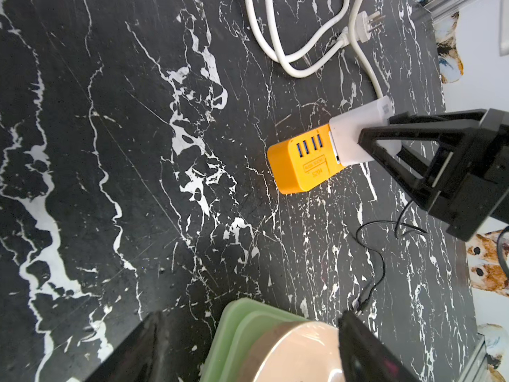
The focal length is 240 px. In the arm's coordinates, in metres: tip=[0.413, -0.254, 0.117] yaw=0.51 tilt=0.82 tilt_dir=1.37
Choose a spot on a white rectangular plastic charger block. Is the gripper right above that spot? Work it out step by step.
White rectangular plastic charger block: at (372, 114)
Where the gripper would land: (176, 275)
Gap right in the image: about 0.145 m
Gap up in the image: about 0.125 m
Image right, in the arm's axes = (cos(yaw), sin(yaw)) = (cos(0.51), sin(0.51)) = (0.873, 0.488)
Image up, in the arm's axes = (-sin(yaw), cos(yaw)) = (-0.488, 0.873)
Move = gap right * image right + gap up * image up = 0.145 * (0.873, 0.488) + 0.125 * (-0.488, 0.873) = (0.066, 0.180) m
Target = tip + move = (0.413, -0.254) + (0.066, 0.180) = (0.479, -0.074) m
Distance to move = sqrt(0.066^2 + 0.180^2) = 0.192 m
Lined up (within 0.02 m)? 0.192 >= 0.02, so no
